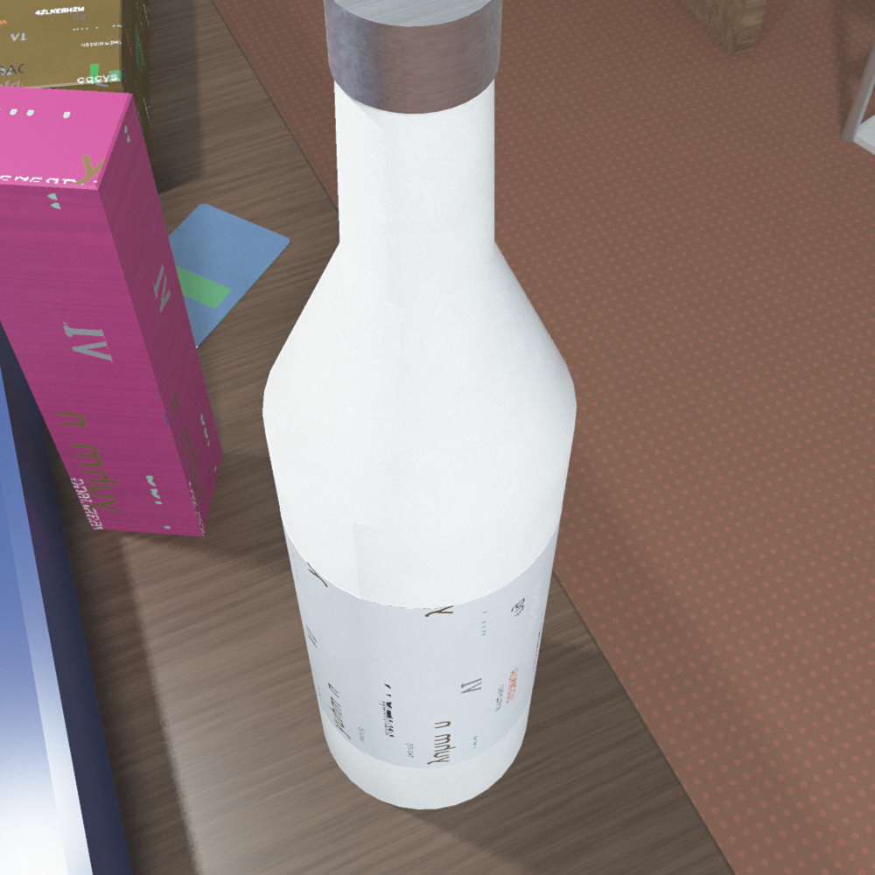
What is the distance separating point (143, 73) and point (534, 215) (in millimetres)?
1069

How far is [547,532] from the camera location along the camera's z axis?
300 mm

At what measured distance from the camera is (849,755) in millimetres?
1198

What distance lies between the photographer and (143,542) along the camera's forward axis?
0.480 metres

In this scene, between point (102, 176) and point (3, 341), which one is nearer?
point (102, 176)

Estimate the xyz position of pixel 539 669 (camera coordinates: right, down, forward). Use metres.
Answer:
(0.038, 0.088, 0.448)

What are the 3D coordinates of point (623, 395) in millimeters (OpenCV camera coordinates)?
(230, -52, 1468)

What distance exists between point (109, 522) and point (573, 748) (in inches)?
8.00

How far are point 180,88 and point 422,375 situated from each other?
0.461 meters

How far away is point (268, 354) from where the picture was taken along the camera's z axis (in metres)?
0.538

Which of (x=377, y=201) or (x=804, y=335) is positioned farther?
(x=804, y=335)

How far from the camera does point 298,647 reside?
0.453 m

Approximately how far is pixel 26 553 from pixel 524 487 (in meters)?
0.198

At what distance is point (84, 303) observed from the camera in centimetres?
37.0

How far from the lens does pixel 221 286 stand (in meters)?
0.562

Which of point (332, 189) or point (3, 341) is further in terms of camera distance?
point (332, 189)

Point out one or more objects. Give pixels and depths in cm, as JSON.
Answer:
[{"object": "box", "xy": [102, 311], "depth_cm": 37.2}]

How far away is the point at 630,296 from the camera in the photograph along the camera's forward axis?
5.133ft
